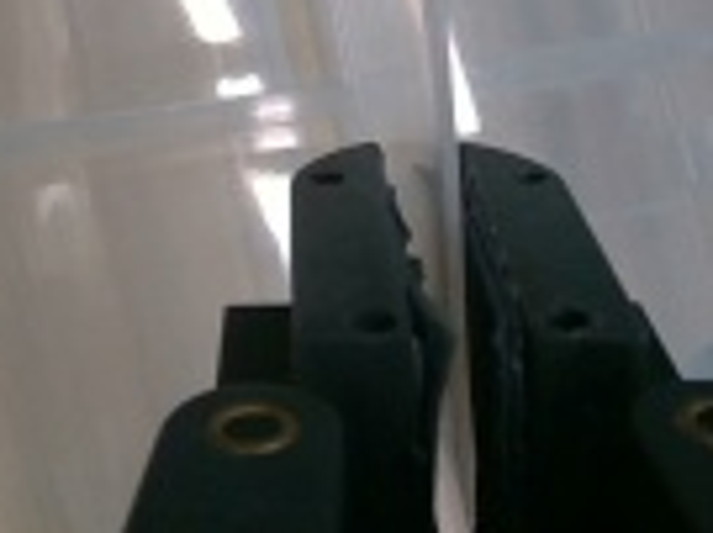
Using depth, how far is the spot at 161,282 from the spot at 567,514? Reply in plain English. Best guess: 21.7 cm.
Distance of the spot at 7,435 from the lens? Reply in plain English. 27.0 cm from the camera.
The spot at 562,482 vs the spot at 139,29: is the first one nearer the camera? Yes
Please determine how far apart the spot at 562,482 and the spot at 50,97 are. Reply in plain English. That's roughly 22.6 cm.
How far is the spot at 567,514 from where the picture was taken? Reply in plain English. It's 8.3 cm away.
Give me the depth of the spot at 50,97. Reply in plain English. The depth is 28.1 cm.
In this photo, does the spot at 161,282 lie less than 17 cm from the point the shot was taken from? No
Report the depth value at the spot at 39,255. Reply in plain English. About 27.7 cm from the camera.
